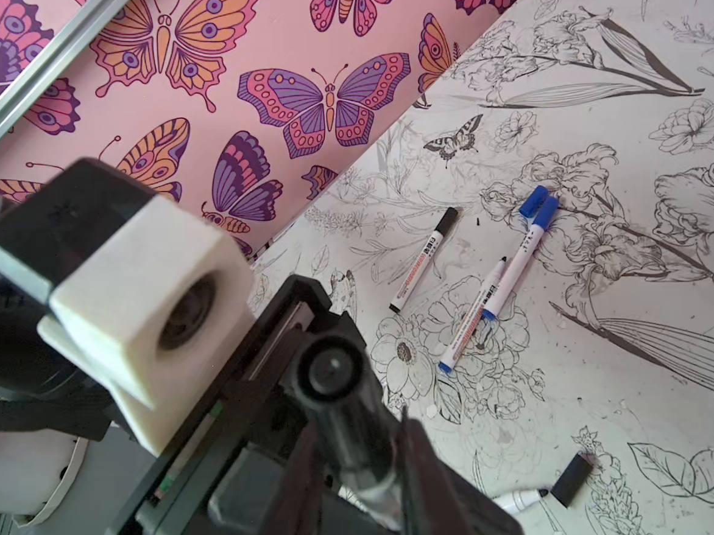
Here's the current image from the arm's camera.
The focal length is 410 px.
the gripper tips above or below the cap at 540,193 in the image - Below
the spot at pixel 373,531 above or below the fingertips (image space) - Below
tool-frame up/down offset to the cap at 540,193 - Down 93mm
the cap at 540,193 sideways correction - Right 201mm
